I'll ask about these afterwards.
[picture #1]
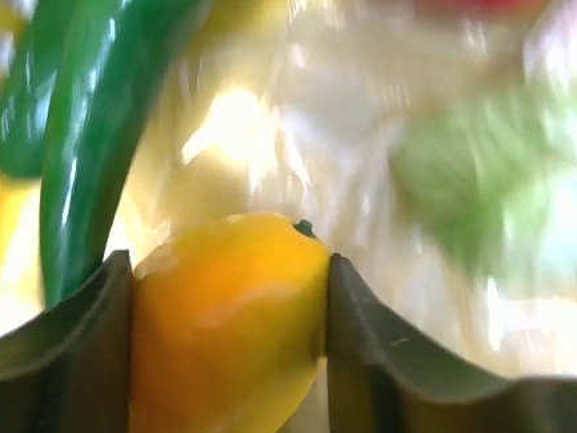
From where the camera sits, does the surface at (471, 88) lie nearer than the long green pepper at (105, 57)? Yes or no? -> No
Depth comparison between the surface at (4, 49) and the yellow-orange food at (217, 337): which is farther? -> surface at (4, 49)
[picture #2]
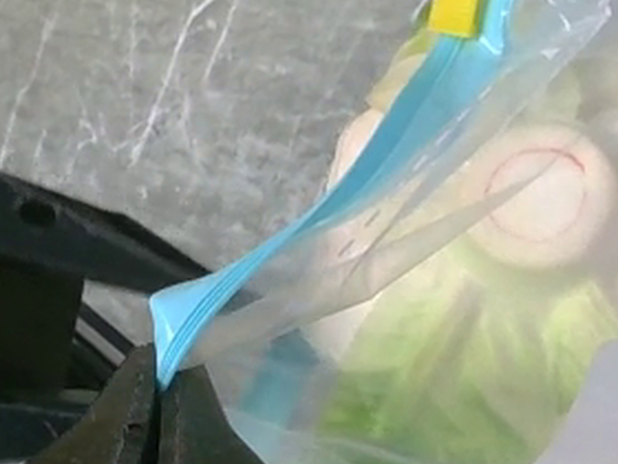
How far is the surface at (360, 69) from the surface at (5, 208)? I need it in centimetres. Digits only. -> 24.1
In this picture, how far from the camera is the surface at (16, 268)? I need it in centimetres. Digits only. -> 21.4
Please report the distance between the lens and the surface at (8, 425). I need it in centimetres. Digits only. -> 20.3
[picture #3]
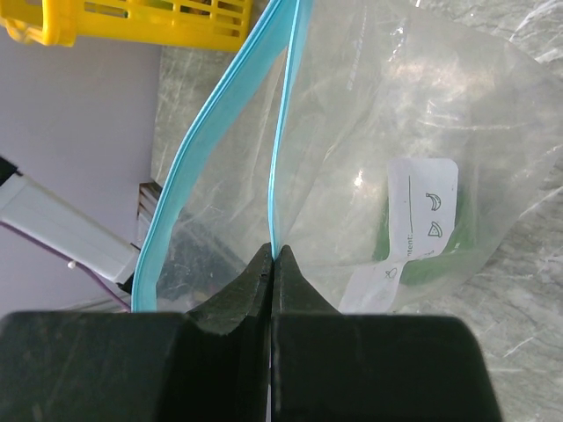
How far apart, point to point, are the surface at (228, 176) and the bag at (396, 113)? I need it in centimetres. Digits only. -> 28.3
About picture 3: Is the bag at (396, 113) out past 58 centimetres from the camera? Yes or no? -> No
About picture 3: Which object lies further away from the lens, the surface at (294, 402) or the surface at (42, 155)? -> surface at (42, 155)
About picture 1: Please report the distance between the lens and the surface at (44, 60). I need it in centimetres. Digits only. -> 13.4
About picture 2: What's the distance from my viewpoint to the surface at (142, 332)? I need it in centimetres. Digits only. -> 56.6
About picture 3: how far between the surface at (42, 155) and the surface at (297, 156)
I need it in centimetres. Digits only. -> 50.7
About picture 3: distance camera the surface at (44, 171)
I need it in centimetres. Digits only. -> 64.6
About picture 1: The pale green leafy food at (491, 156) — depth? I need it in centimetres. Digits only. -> 13.5
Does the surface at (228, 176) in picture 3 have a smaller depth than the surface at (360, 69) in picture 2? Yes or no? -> No
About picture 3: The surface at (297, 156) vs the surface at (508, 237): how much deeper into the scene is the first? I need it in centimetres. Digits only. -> 15.8
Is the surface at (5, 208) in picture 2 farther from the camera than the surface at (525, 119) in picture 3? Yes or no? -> No
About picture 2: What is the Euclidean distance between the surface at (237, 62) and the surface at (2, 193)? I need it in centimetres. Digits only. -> 28.1
